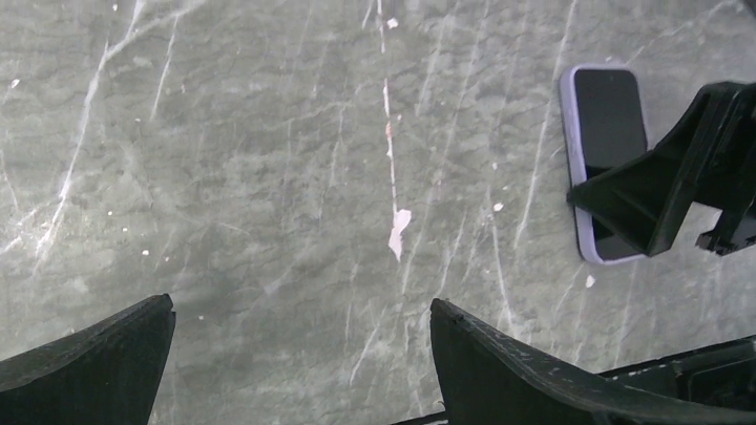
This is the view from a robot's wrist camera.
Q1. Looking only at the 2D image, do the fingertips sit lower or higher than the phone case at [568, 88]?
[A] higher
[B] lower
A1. B

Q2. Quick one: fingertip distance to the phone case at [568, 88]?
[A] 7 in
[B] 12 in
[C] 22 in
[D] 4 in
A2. B

